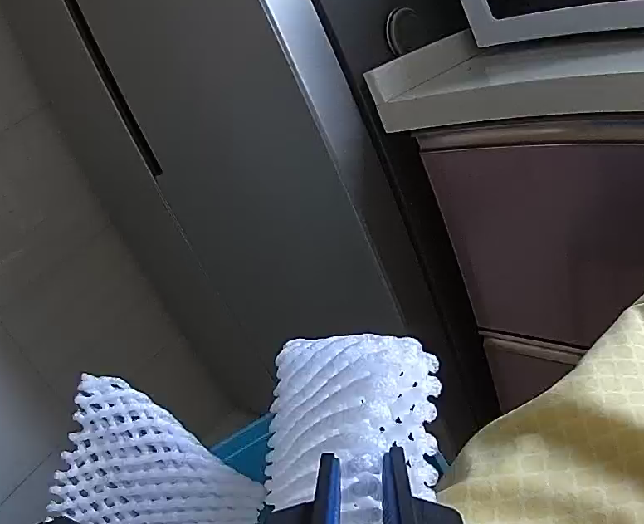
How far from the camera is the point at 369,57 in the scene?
0.646 metres

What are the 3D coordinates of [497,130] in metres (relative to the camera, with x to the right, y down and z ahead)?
(0.194, -0.154, 0.542)

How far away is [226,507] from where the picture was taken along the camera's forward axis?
8.30 inches

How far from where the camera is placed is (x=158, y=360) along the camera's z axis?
1455 mm

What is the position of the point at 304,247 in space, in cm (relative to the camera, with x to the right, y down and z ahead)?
(-2.7, -2.3, 77.5)

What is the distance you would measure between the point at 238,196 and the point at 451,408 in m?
0.495

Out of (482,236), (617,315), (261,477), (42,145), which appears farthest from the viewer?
(42,145)

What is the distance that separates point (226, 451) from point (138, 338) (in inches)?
43.88

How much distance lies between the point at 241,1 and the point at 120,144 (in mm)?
563

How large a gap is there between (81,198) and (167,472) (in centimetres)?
125.3

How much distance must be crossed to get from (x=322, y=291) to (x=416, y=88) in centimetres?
35.0

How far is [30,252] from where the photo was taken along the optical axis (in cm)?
120.7

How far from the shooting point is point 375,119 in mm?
649

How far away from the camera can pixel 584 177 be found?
48.9 centimetres

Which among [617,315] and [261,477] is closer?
[261,477]

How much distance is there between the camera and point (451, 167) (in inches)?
24.34

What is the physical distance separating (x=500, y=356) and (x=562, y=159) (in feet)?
1.188

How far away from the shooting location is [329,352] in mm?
161

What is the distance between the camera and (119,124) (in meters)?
0.960

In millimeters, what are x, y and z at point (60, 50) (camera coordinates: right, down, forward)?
(-573, -486, 953)

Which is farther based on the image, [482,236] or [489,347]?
[489,347]

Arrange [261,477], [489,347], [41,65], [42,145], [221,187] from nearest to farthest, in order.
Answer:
[261,477] → [489,347] → [221,187] → [41,65] → [42,145]

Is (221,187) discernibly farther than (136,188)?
No
